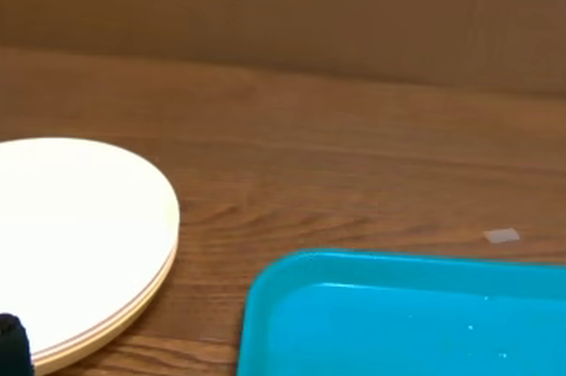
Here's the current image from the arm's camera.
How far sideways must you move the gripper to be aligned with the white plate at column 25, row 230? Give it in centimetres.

17.4 centimetres to the left

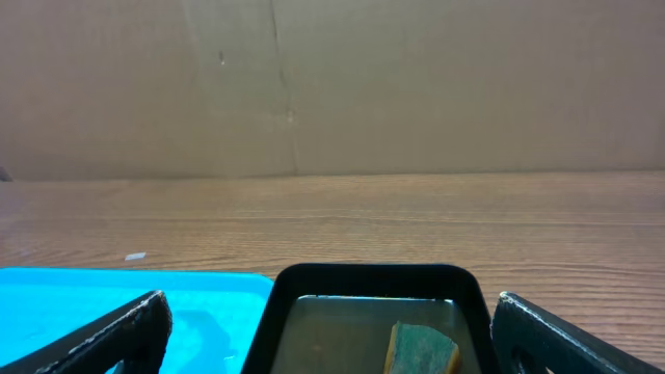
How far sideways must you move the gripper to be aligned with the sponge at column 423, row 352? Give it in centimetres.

6.9 centimetres to the right

